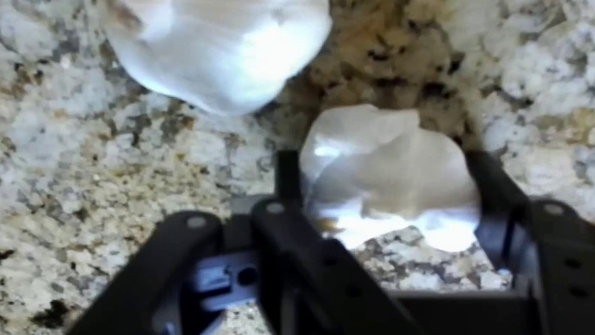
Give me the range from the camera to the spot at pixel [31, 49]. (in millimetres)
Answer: 161 mm
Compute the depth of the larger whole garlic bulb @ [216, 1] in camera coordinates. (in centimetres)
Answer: 11.0 cm
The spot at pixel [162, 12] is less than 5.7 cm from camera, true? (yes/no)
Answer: no
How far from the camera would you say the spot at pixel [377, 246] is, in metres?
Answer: 0.187 m
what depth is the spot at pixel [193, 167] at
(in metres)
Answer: 0.177 m
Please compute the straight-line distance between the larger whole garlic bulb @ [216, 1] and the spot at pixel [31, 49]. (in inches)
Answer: 3.4 in
